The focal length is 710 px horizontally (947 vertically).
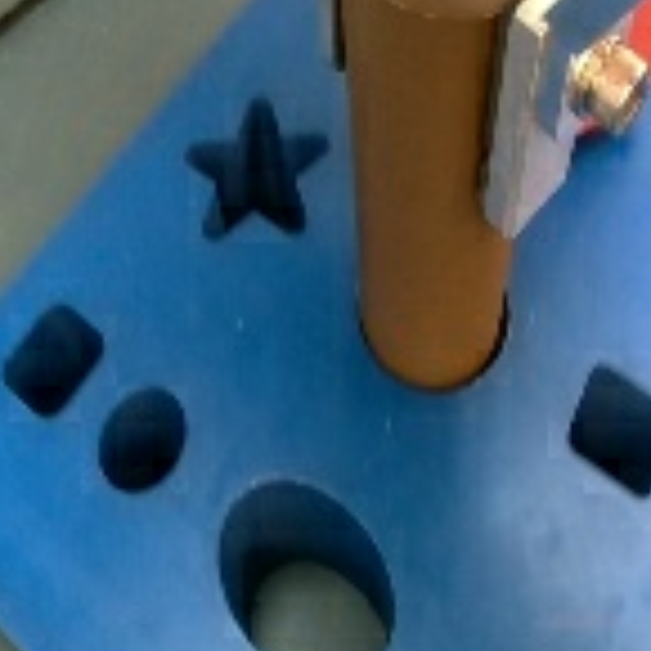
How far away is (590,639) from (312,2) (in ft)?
0.599

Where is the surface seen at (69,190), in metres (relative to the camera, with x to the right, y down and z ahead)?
(-0.102, -0.041, 0.290)

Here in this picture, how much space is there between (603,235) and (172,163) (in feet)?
0.442

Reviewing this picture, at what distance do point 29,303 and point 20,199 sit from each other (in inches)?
3.75

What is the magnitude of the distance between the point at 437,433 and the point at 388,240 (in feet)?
0.165

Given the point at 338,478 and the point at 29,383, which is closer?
the point at 338,478

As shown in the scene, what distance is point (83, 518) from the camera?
18.1 cm

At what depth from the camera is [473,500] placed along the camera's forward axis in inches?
6.91

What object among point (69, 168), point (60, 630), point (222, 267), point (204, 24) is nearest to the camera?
point (60, 630)

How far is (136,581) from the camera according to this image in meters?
0.174

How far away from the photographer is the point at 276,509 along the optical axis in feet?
0.637

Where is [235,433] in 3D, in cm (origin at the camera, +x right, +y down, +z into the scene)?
(-2.3, 2.1, 18.8)

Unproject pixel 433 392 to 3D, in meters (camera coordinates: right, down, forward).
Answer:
(0.029, 0.013, 0.188)

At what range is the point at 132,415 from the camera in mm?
198

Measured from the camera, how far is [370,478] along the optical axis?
0.590ft

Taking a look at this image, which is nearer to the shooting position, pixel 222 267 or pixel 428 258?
pixel 428 258

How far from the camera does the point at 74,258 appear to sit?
21.4cm

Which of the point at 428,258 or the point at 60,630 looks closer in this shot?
the point at 428,258

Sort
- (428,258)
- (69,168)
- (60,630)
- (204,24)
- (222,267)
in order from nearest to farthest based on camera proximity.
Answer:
(428,258)
(60,630)
(222,267)
(69,168)
(204,24)

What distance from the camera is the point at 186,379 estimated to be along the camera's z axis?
19.5 centimetres

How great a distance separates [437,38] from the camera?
111 millimetres

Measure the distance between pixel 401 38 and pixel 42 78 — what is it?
249mm

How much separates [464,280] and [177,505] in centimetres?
8.3
